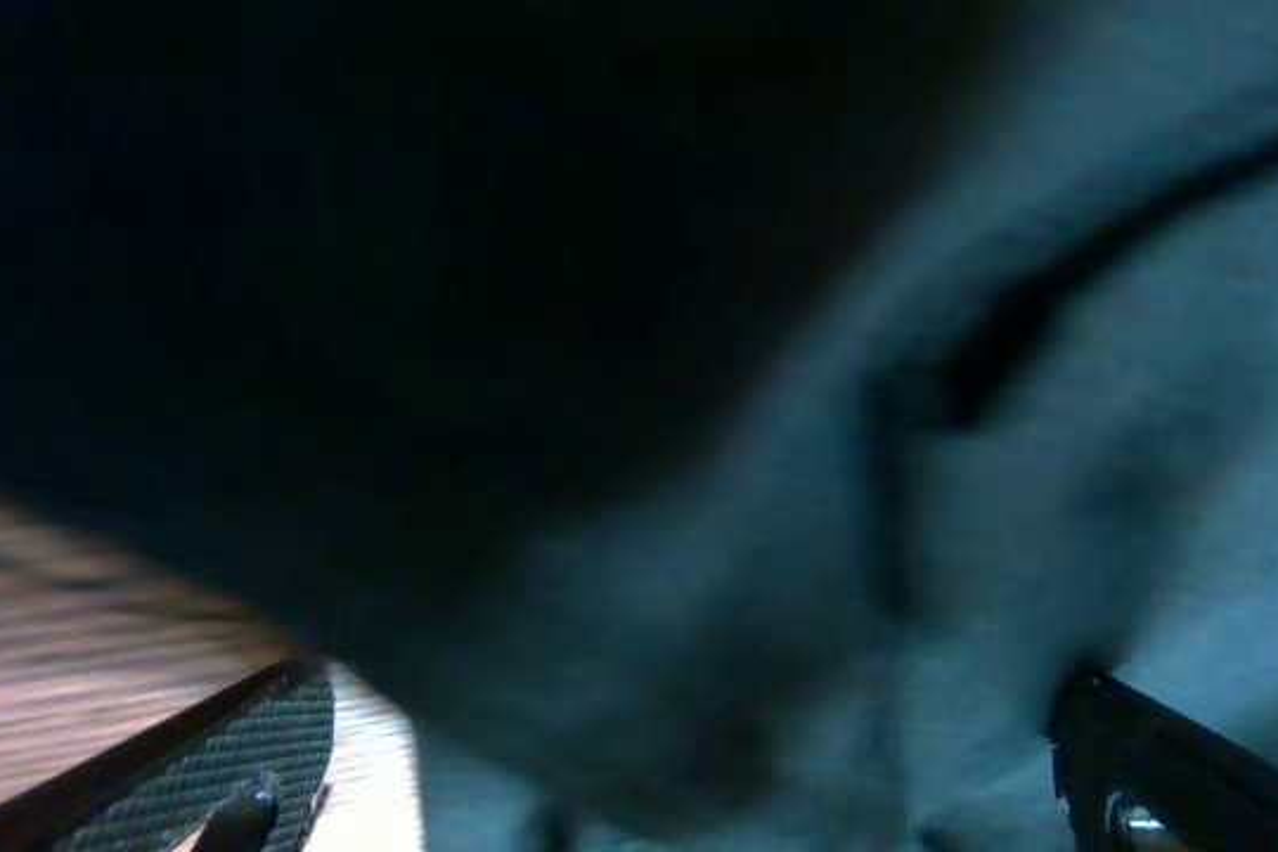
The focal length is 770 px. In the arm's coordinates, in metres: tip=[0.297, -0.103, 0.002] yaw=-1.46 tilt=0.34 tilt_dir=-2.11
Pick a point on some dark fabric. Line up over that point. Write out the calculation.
Dark fabric: pixel (777, 365)
Going straight down, the gripper lands at: (672, 641)
Error right in the picture ≈ 0.013 m
Error up in the picture ≈ 0.040 m
Picture right, in the arm's axes = (cos(yaw), sin(yaw)) = (cos(-1.46), sin(-1.46)) = (0.111, -0.994)
Picture up, in the arm's axes = (-sin(yaw), cos(yaw)) = (0.994, 0.111)
Move = error right × picture right + error up × picture up = 0.013 × (0.111, -0.994) + 0.040 × (0.994, 0.111) = (0.041, -0.008) m
Goal = tip + move = (0.297, -0.103) + (0.041, -0.008) = (0.338, -0.111) m
Distance to move = √(0.041² + (-0.008)²) = 0.042 m
Already lined up (within 0.02 m)? 0.042 ≥ 0.02, so no
